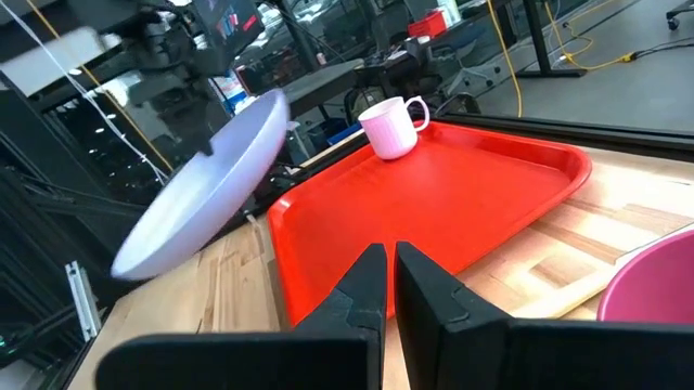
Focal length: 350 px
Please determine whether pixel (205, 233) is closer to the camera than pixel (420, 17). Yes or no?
Yes
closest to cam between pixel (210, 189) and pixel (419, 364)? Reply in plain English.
Pixel (419, 364), I think.
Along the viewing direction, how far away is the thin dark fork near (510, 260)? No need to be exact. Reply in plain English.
I can't spot any thin dark fork.
